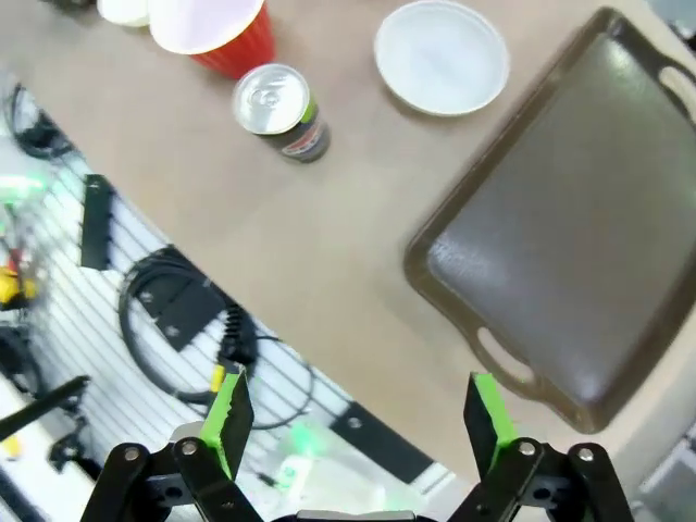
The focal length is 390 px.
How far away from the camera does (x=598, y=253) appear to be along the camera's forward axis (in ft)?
1.11

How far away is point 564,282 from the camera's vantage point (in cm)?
34.6

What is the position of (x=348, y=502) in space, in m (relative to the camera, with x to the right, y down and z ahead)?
(-0.007, 0.330, 0.492)

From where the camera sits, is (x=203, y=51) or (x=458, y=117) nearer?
(x=203, y=51)

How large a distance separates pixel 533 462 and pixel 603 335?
338 millimetres

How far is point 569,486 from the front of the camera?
8.2 centimetres

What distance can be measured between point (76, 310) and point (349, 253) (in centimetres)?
51.8

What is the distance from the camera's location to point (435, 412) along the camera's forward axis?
372mm

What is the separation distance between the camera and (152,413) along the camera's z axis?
0.57 meters

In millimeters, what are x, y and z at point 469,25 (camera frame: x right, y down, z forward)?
(106, -223, 303)

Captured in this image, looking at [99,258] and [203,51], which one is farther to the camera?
[99,258]

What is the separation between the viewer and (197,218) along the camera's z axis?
37.3 cm

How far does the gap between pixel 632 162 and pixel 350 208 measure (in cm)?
29.8

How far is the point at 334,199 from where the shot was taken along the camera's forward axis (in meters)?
0.36

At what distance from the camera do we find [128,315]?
54.3cm

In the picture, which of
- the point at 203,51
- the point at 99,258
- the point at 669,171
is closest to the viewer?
the point at 203,51

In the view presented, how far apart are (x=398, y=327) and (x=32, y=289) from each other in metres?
0.67
